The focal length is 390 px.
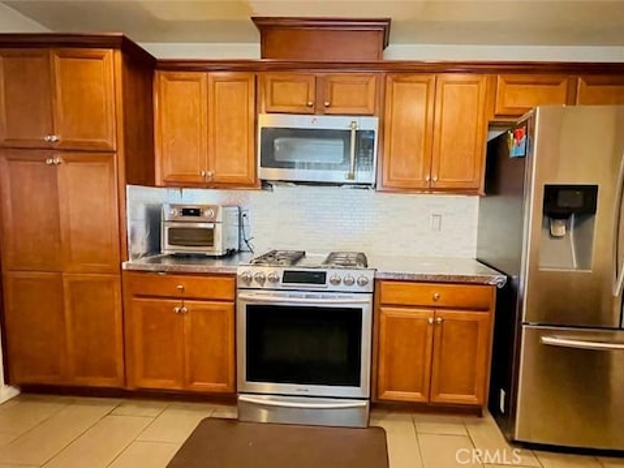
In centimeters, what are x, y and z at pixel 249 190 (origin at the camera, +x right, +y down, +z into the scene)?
(-46, -33, 304)

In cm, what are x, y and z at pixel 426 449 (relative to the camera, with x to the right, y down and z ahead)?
(63, 117, 209)

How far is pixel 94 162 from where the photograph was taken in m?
2.48

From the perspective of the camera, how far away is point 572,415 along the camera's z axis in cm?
196

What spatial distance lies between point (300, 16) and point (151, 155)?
1.33 m

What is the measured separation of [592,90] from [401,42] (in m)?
1.30

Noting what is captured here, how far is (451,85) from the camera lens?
96.7 inches

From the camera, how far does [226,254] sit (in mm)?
2832

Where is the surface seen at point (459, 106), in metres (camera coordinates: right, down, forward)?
(0.95, -0.83, 2.46)

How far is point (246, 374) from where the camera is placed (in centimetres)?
244

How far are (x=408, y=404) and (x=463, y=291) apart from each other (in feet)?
2.72

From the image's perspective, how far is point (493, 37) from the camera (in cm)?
260

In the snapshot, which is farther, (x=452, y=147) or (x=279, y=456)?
(x=452, y=147)

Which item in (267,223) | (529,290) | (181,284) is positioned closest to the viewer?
(529,290)

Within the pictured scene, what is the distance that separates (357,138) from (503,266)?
47.0 inches

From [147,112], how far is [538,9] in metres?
2.51

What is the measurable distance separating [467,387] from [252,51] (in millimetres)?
2767

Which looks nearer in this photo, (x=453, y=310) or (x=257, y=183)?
(x=453, y=310)

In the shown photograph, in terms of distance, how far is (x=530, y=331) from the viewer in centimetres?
197

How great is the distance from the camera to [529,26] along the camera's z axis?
7.90 ft

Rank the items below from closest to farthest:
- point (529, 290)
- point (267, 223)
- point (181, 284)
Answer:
point (529, 290), point (181, 284), point (267, 223)

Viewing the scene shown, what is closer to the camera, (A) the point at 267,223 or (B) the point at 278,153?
(B) the point at 278,153

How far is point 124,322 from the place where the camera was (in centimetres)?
256
